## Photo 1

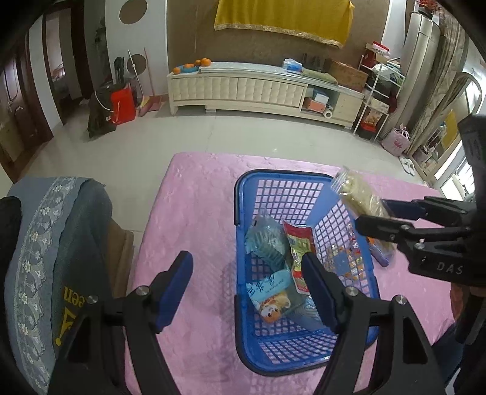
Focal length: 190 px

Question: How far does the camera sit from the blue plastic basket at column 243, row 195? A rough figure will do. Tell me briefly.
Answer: 251 millimeters or so.

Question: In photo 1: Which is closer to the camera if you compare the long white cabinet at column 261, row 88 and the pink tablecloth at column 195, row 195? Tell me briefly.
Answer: The pink tablecloth, I think.

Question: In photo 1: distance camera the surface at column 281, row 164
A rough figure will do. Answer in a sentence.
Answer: It's roughly 483 millimeters from the lens.

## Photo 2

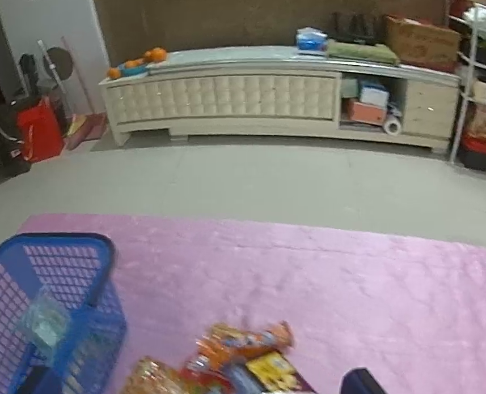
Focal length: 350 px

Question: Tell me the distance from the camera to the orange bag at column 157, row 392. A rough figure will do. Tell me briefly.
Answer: Roughly 314 millimeters.

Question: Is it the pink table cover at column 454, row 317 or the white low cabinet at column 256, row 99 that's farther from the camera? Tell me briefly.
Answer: the white low cabinet

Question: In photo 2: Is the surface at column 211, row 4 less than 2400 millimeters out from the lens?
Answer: yes

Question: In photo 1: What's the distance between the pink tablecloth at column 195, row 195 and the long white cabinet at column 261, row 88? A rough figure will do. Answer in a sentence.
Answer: It's about 1299 millimeters.

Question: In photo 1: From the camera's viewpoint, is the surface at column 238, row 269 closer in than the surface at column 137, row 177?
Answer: yes

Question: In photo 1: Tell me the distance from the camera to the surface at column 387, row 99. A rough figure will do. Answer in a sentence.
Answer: I'd say 1161 millimeters.

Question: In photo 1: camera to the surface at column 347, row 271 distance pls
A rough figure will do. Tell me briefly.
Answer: Estimated at 238 millimeters.

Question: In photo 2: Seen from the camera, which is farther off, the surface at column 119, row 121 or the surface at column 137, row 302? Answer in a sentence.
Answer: The surface at column 119, row 121 is further away.

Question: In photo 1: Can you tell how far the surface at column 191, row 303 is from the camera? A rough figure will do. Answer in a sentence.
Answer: The depth is 266 millimeters.

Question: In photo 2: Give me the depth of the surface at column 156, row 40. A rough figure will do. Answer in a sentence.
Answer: I'd estimate 1812 millimeters.

